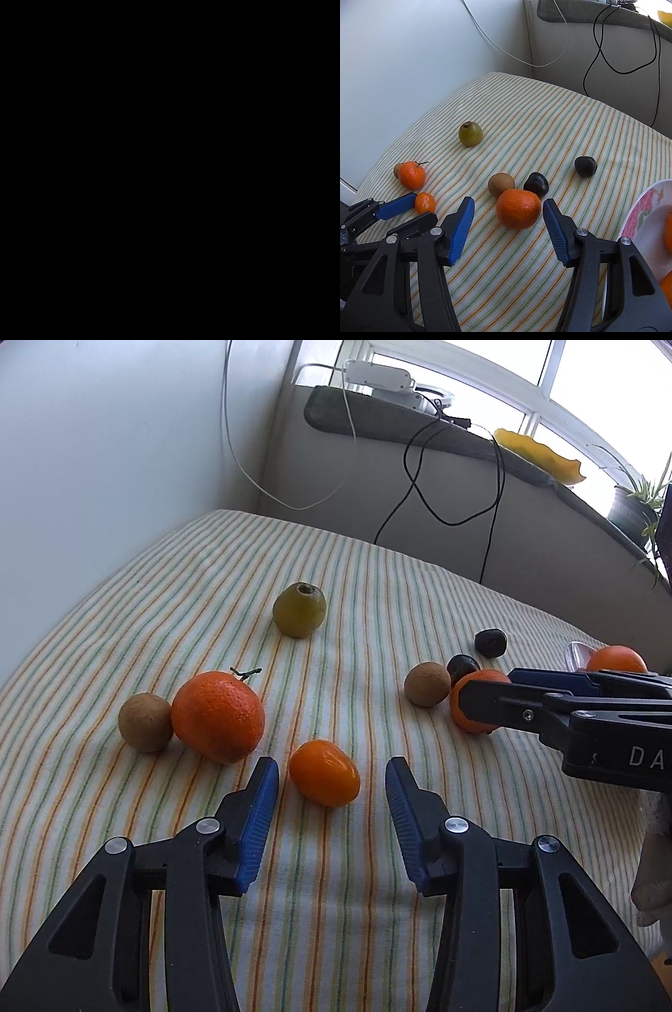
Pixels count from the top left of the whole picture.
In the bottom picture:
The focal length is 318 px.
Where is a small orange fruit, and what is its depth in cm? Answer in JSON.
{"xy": [324, 773], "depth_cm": 11.3}
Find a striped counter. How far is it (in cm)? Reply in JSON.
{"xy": [391, 588], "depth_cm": 26.6}
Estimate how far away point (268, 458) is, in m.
0.425
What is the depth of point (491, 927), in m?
0.041
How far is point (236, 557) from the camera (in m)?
0.243
